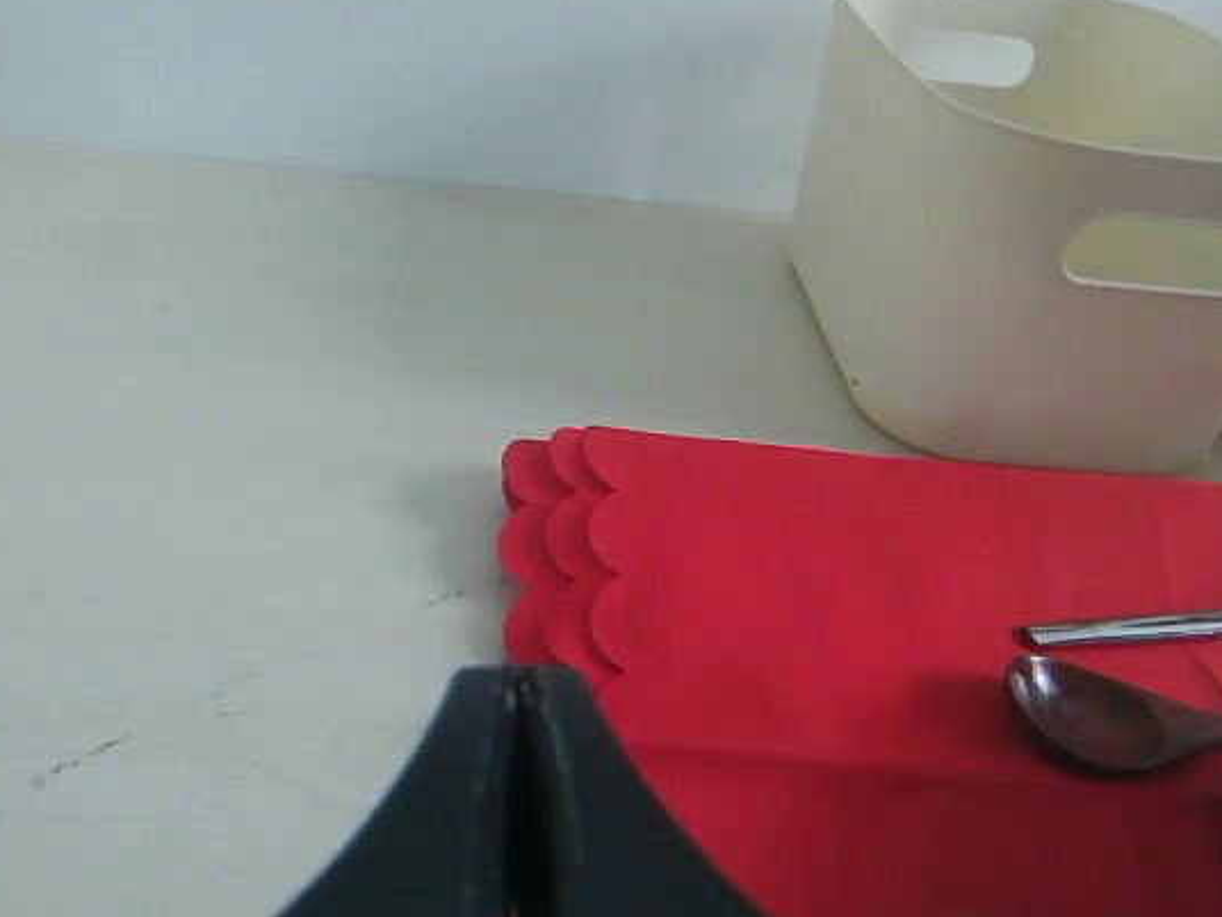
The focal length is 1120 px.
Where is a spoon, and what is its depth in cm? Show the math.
Pixel: (1100, 721)
Opposite edges: (1010, 693), (1199, 752)
Apparent span = √((1199 − 1010)² + (752 − 693)²) = 198 px
Actual span ≈ 6.1 cm
Distance = focal length × actual span / apparent span = 1120 × 6.1 / 198 = 34.5 cm
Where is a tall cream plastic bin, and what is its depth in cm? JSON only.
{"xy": [1024, 254], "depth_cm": 40.9}
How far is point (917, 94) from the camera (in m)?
0.444
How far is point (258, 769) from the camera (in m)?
0.321
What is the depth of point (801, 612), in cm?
37.5
